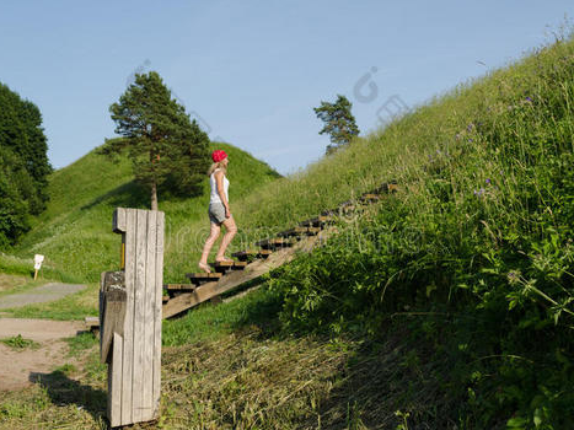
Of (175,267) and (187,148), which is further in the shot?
(187,148)

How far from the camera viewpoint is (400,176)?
718 centimetres

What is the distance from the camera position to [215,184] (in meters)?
8.25

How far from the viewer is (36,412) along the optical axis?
15.7ft

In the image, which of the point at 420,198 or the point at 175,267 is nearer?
the point at 420,198

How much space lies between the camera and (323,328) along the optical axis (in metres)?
5.09

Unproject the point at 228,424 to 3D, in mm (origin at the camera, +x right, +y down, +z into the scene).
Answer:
(-530, 1885, 4200)

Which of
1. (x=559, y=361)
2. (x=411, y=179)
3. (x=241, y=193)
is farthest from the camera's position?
(x=241, y=193)

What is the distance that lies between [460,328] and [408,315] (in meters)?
0.72

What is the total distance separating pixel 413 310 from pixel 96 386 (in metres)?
3.93

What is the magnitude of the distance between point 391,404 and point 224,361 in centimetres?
258

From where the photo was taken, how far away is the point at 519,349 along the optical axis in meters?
3.04

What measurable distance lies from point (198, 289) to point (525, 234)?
593cm

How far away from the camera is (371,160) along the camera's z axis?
1490cm

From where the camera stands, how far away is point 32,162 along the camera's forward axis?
47030 mm

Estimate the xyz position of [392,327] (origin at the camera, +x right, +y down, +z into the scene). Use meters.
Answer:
(1.00, 1.07, 4.44)

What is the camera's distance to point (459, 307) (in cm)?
385

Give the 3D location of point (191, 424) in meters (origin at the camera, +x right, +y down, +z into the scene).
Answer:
(-0.88, 1.93, 4.30)

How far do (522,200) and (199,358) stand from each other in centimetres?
419

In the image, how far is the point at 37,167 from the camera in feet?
154

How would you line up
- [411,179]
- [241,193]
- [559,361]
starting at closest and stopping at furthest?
1. [559,361]
2. [411,179]
3. [241,193]

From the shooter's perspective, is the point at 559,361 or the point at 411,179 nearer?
the point at 559,361

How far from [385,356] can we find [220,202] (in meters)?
4.86
